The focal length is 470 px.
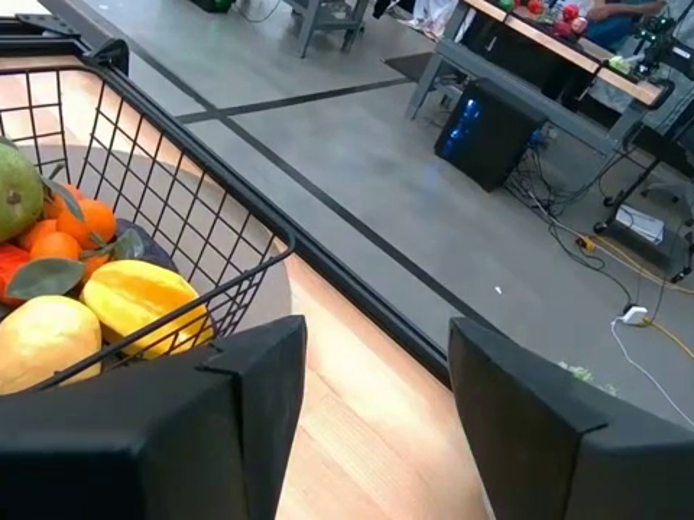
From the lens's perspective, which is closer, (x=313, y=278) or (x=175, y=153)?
(x=313, y=278)

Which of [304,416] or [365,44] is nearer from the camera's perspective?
[304,416]

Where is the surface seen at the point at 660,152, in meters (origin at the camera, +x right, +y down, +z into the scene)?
(2.098, -0.722, 3.135)

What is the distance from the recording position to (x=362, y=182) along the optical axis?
2.179 meters

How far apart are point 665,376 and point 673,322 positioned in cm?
47.1

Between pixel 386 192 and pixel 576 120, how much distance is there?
105.4 centimetres

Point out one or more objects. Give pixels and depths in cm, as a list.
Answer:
- carrot (3, 270): 33.3 cm

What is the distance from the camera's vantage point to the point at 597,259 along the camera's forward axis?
8.148 feet

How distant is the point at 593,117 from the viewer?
2.518 meters

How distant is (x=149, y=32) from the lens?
99.84 inches

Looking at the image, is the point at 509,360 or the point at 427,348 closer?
the point at 509,360

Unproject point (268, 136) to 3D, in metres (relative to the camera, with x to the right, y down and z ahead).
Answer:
(-0.367, -0.576, 2.182)

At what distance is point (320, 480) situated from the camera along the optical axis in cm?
34.5

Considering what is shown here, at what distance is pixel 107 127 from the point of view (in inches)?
22.03

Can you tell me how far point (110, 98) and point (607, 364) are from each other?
76.90 inches

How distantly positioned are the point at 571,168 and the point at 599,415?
3134 mm

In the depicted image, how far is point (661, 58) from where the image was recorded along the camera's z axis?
2369 millimetres

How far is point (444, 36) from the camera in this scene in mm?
2483
